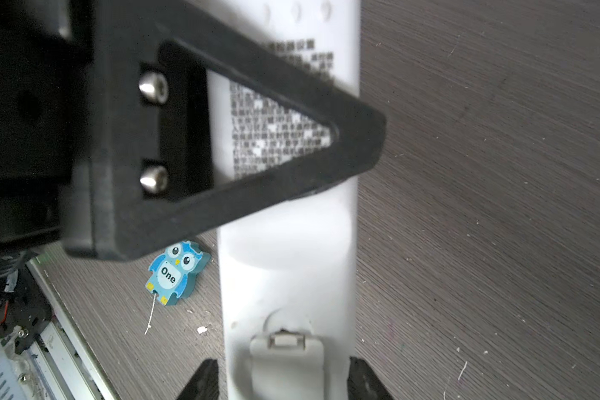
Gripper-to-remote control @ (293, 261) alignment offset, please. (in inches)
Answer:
right 0.2, then up 1.2
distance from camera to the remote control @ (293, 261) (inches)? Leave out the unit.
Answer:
3.7
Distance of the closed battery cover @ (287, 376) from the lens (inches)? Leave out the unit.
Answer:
3.8
